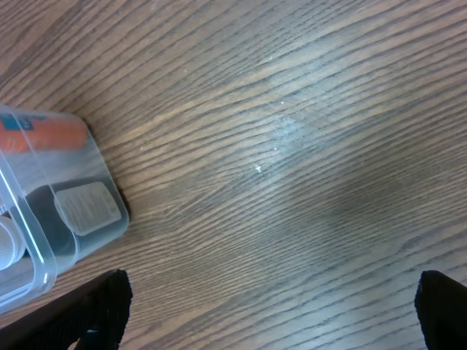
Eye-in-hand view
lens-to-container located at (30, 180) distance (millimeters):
192
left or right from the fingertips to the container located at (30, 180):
left
